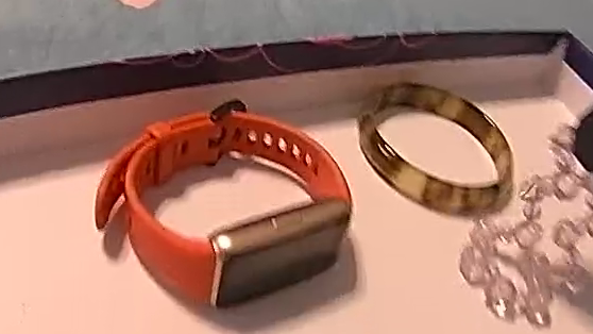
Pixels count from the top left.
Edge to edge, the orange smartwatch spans 65 millimetres.
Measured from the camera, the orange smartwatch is 166 millimetres away.
